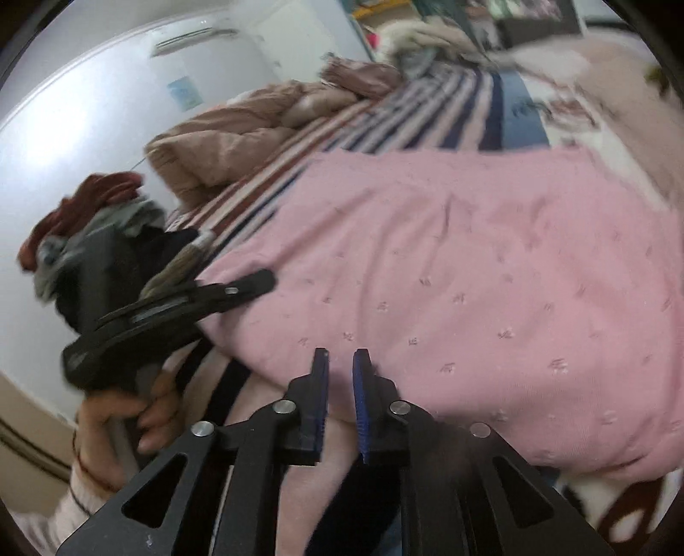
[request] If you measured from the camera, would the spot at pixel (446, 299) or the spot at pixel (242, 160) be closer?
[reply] spot at pixel (446, 299)
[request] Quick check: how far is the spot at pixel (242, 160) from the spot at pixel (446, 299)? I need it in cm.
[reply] 73.4
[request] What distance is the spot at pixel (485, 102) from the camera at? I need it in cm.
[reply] 35.8
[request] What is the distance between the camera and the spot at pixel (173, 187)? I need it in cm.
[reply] 62.8
